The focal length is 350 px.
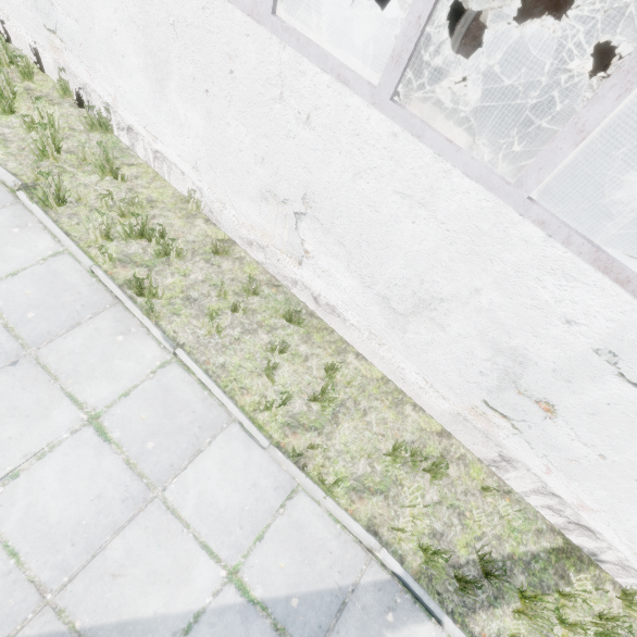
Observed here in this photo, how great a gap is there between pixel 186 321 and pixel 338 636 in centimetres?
355

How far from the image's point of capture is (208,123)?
13.3ft

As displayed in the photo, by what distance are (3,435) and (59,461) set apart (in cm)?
55

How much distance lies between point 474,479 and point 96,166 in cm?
681

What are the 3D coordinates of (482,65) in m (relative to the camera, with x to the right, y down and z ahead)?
(3.49, -5.41, 7.41)

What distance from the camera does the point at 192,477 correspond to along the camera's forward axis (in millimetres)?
3461

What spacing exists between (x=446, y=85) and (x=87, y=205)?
8008mm

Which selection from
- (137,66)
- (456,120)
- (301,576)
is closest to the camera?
(301,576)

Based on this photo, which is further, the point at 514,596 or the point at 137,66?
the point at 137,66

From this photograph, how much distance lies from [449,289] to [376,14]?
13.6 metres

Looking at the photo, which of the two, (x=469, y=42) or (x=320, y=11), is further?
(x=320, y=11)

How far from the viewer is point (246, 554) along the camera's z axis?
3.31 m

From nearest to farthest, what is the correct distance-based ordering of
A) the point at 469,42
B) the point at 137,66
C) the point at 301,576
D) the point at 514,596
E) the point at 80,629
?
the point at 80,629
the point at 301,576
the point at 514,596
the point at 137,66
the point at 469,42

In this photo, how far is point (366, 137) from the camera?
2.98m

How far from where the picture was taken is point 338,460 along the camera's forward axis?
401 centimetres

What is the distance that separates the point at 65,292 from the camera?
400 centimetres

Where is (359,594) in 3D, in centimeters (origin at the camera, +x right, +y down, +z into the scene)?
(39, 266, 344)

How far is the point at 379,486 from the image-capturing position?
13.2 feet

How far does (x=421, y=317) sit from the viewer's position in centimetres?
379

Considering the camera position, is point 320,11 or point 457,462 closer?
point 457,462

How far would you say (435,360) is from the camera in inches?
159

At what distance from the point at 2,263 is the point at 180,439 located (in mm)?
2966

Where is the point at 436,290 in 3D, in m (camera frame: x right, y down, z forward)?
(1.16, -0.28, 3.47)
